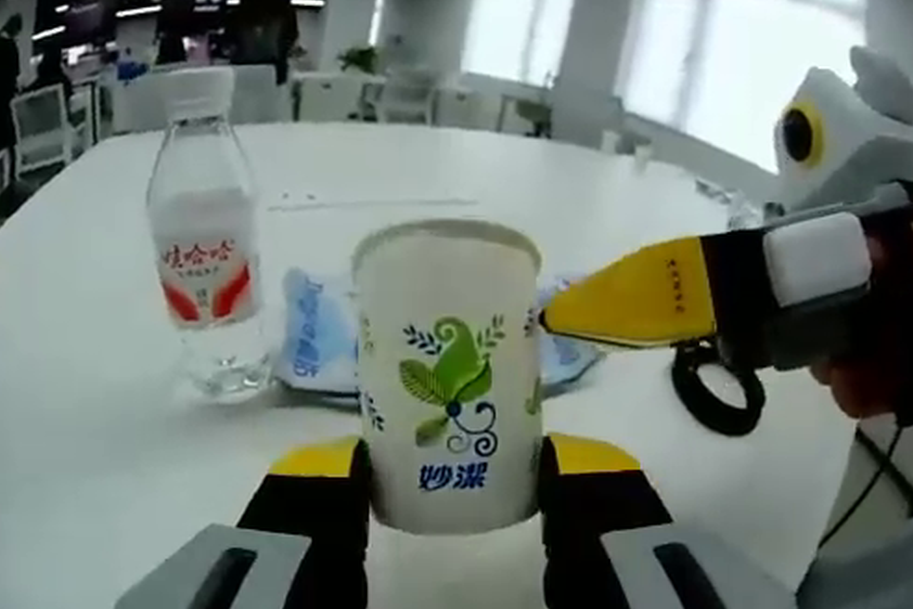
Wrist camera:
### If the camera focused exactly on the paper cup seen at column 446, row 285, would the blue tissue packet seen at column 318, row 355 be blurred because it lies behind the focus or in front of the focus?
behind the focus

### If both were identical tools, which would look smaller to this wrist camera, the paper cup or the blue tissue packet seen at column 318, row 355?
the blue tissue packet

